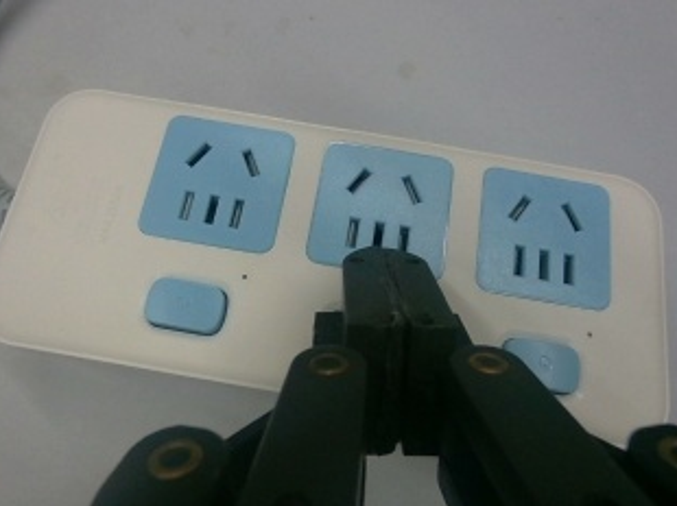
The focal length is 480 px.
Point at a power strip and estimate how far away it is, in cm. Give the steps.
Position in the image: (195, 210)
Endpoints: (9, 211), (664, 317)
Size in pixels = √((664 − 9)² + (317 − 211)²) = 664 px
Real size ≈ 16.5 cm
Depth = focal length × real size ÷ size in pixels = 480 × 16.5 ÷ 664 = 11.9 cm
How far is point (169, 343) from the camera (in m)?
0.11
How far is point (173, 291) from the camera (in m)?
0.11
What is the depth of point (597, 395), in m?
0.11
